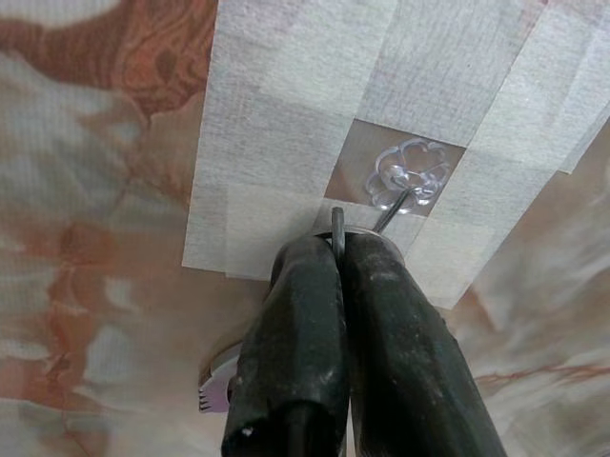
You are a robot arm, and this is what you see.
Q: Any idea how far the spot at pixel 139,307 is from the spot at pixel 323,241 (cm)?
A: around 5.9 cm
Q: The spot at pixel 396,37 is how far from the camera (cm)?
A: around 7.8 cm
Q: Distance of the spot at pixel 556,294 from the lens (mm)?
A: around 141 mm
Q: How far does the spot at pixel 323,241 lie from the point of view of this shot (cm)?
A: around 10.2 cm
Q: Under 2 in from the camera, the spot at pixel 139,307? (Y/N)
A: N
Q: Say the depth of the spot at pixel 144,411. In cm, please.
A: around 15.1 cm
